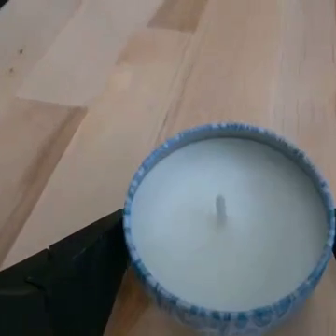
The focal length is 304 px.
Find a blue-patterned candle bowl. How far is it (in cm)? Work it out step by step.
Position in the image: (228, 224)
Edge pixels: (139, 168), (315, 285)
Apparent span = sqrt((315 - 139)^2 + (285 - 168)^2) = 211 px
Real span ≈ 6.3 cm
Distance from the camera = focal length * real span / apparent span = 304 * 6.3 / 211 = 9.1 cm
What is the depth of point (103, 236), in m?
0.082
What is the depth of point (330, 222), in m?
0.090
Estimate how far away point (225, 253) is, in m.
0.089
